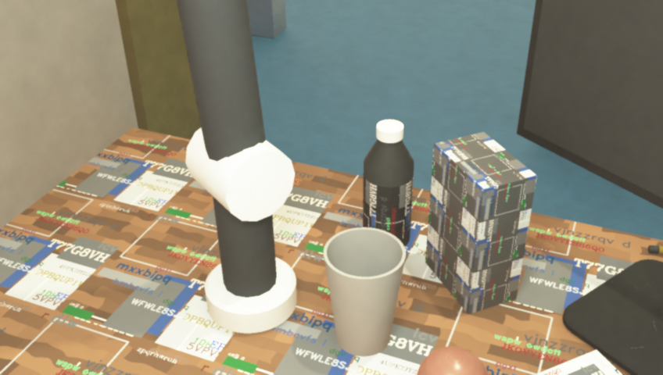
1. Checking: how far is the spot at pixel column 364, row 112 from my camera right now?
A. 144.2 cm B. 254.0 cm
B
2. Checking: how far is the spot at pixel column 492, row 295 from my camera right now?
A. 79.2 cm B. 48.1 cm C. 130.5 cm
A
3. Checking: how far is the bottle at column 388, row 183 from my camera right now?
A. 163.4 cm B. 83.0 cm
B
